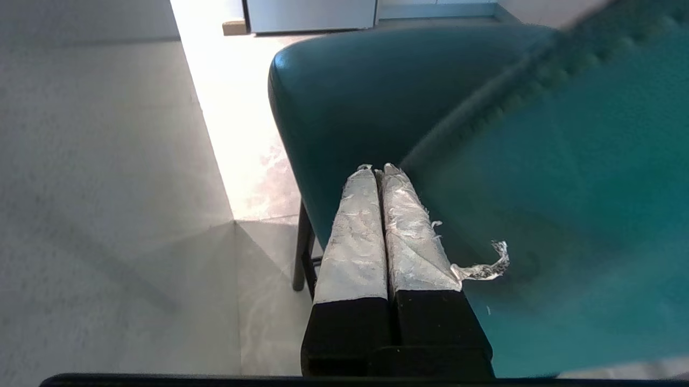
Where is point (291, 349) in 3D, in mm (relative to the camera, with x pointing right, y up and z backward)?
(-112, -329, -750)

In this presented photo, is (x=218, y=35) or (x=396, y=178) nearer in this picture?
(x=396, y=178)

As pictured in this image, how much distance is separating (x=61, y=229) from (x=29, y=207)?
2.6 centimetres

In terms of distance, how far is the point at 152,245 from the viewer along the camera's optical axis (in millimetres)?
328

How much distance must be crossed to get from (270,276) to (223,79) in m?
0.942

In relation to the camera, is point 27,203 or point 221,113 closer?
point 27,203

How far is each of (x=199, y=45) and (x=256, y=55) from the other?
270 millimetres

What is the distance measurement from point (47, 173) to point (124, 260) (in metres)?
0.102

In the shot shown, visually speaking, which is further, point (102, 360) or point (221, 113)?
point (221, 113)

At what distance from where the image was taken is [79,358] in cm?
19.1

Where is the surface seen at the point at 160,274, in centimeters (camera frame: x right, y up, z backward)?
(-18.0, -7.6, -33.9)

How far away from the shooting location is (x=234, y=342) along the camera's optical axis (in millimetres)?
726

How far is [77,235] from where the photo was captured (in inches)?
7.96

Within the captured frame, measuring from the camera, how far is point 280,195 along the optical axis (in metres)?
1.047

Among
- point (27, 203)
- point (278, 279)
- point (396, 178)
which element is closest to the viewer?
point (396, 178)

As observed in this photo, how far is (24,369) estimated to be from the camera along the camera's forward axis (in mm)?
151

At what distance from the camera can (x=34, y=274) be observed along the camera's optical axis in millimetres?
162

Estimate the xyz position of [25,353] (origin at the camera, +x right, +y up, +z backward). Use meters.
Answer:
(-0.140, -0.069, -0.152)

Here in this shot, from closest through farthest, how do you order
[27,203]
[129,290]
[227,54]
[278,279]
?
[27,203]
[129,290]
[278,279]
[227,54]

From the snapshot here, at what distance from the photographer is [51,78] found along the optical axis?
193 mm

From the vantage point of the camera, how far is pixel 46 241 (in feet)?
0.569

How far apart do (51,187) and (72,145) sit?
37mm

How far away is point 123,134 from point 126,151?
0.045 ft
